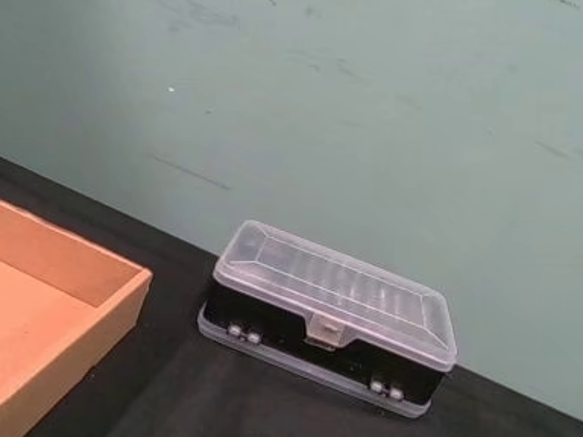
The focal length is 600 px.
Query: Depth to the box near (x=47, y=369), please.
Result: 24.6 cm.
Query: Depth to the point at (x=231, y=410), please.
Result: 32.3 cm.
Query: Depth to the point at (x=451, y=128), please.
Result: 66.9 cm.
